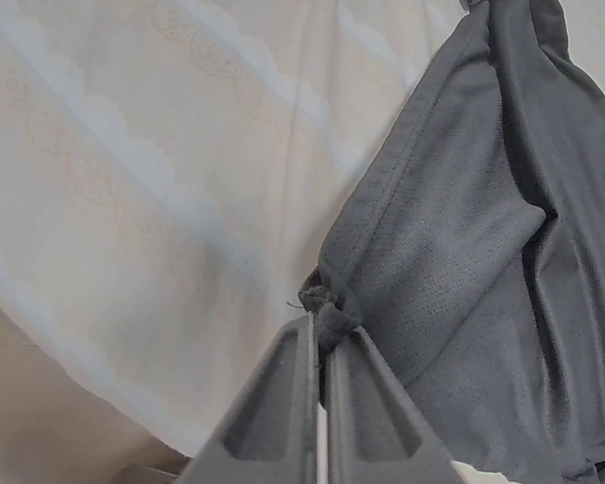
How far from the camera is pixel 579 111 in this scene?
9.98 inches

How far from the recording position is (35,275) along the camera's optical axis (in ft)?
0.39

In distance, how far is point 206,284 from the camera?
0.14 metres

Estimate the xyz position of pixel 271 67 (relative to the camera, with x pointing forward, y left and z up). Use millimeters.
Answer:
(156, 16, 85)

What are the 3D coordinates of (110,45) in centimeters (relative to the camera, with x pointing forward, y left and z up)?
(13.0, 9.0, 8.4)

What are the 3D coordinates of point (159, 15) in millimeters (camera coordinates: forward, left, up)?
(138, 73, 106)

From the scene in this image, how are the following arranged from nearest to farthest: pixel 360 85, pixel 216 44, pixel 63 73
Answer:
pixel 63 73, pixel 216 44, pixel 360 85

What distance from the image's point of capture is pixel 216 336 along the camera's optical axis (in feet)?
0.46

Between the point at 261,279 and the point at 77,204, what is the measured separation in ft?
0.26

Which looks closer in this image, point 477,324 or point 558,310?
point 477,324

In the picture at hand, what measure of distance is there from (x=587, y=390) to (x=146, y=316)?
10.38 inches

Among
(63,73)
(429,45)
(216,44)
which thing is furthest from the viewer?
(429,45)

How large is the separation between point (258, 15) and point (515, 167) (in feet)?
0.58

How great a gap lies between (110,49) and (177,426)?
6.47 inches

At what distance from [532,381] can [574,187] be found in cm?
15.2

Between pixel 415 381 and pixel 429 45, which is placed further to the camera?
pixel 429 45

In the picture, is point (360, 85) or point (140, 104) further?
point (360, 85)

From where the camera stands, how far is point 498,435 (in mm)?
159

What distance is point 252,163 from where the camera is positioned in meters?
0.15

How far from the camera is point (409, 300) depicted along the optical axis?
141mm

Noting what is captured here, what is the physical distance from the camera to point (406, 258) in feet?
0.46

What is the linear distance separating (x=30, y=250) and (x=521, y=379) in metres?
0.24

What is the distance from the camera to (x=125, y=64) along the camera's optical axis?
0.13 m
